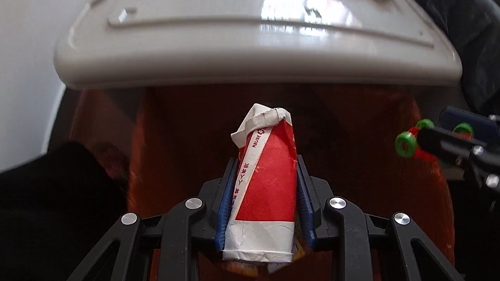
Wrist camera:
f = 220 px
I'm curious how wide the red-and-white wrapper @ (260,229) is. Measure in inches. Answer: 1.1 inches
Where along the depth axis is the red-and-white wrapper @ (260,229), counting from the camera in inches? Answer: 3.0 inches
